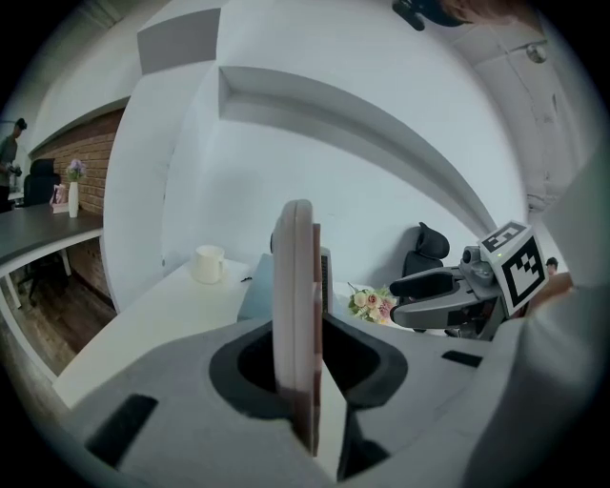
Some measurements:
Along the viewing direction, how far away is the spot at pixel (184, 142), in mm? 328 millimeters
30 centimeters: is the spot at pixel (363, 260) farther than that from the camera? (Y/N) Y
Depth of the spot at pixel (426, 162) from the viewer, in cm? 56.4 centimeters
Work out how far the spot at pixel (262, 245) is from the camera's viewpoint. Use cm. 60.9 centimeters
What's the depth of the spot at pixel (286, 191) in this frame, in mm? 566 millimeters
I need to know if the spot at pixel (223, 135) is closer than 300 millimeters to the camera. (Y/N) N
